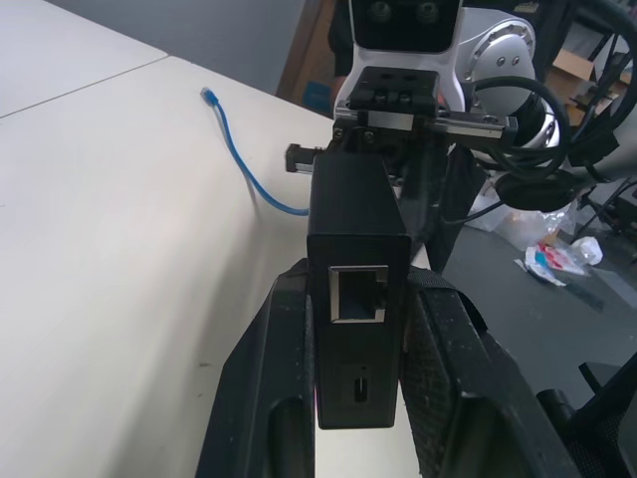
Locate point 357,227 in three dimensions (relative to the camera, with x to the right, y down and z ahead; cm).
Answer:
(0.8, -0.3, 7.7)

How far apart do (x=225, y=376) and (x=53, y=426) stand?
0.140 meters

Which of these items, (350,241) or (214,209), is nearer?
(350,241)

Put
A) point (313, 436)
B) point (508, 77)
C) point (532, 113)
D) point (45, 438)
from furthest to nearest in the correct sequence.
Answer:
point (532, 113), point (508, 77), point (45, 438), point (313, 436)

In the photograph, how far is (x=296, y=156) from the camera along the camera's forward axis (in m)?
0.185

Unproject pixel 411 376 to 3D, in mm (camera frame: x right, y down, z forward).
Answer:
(19, 27, 79)

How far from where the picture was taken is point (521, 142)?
0.291m

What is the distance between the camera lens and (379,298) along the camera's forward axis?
81 mm

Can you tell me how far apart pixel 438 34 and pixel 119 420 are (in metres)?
0.206

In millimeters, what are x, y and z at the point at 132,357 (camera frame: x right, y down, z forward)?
(-91, 57, 192)

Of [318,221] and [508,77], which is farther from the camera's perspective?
[508,77]

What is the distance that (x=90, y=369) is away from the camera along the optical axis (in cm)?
17.9

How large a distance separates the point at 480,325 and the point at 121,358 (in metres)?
0.178

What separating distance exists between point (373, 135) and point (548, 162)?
138 mm

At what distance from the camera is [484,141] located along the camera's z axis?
0.160m

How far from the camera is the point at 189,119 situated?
42.9 centimetres

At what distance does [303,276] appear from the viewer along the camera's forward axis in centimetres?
8.6

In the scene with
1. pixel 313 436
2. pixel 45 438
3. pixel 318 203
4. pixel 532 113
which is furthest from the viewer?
pixel 532 113

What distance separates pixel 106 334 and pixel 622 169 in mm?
336

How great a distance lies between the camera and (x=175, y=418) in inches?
6.98

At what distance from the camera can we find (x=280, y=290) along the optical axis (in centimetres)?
7.9

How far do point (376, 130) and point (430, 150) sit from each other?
0.024 meters

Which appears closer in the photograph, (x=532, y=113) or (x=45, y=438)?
(x=45, y=438)
